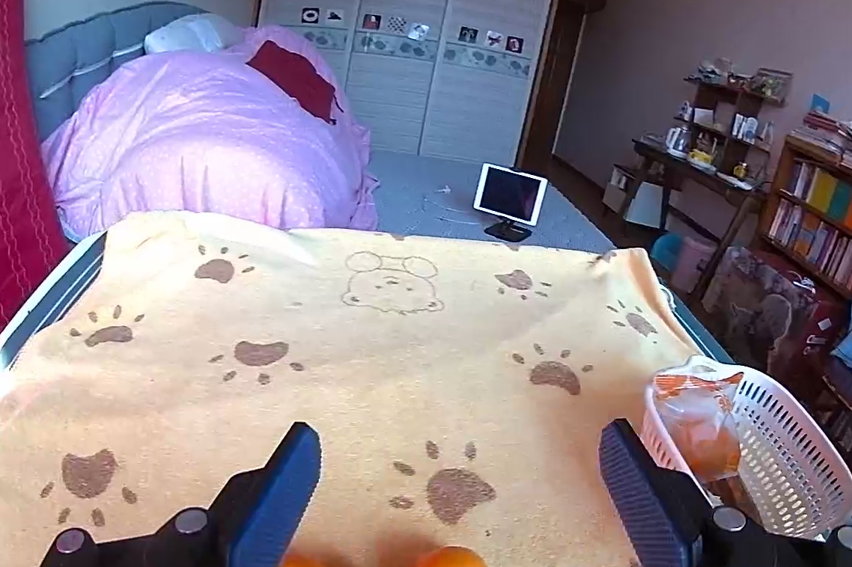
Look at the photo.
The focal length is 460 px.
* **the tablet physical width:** 170 mm
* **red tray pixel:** No red tray in this image
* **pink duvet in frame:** Yes
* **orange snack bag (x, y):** (704, 429)
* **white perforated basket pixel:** (794, 470)
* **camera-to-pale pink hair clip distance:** Not found
